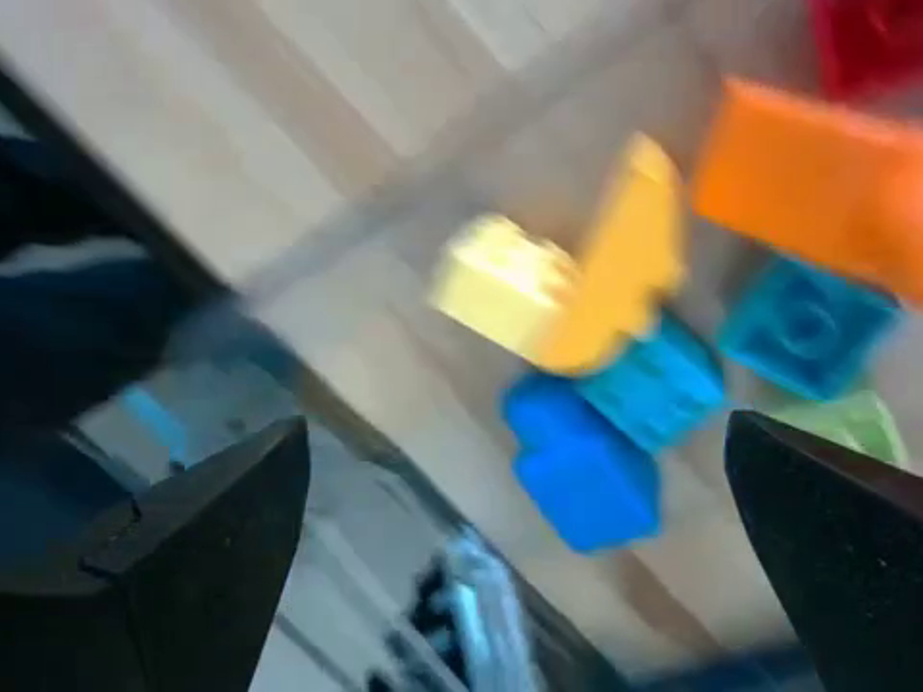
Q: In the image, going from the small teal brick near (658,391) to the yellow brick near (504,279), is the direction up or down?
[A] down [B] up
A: [B]
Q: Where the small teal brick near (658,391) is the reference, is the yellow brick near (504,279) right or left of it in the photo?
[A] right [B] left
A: [B]
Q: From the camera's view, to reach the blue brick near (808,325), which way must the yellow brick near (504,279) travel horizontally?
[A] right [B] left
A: [A]
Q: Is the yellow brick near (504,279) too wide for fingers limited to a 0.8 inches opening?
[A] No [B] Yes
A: [B]
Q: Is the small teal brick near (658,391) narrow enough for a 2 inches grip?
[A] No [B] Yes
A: [B]
